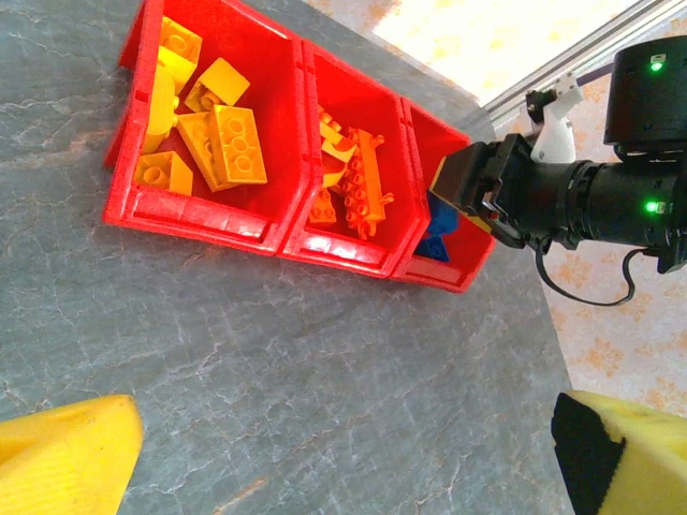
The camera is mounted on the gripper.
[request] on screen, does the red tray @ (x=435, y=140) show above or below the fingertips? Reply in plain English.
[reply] In the 2D image, the red tray @ (x=435, y=140) is above the fingertips.
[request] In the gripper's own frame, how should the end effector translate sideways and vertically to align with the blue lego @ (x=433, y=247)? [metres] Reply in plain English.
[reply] The in-plane displacement from the gripper axis to the blue lego @ (x=433, y=247) amounts to 0.099 m to the right and 0.122 m down.
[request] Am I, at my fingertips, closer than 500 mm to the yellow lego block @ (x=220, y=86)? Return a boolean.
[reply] True
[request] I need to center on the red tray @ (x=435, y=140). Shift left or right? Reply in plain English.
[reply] The red tray @ (x=435, y=140) lies to the gripper's right.
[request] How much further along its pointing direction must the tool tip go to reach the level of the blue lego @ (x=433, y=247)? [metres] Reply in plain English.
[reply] In the pointing direction, the distance still to close between the jaws and the blue lego @ (x=433, y=247) is 0.361 m.
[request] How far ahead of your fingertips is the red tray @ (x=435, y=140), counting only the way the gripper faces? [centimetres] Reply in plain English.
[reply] Along where the gripper points, the separation between its tips and the red tray @ (x=435, y=140) is 41.8 cm.
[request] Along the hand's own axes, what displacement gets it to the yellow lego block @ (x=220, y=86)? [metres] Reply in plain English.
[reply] Measured from the fingertips in gripper coordinates, the yellow lego block @ (x=220, y=86) lies 0.099 m to the left, 0.050 m up and 0.291 m forward.
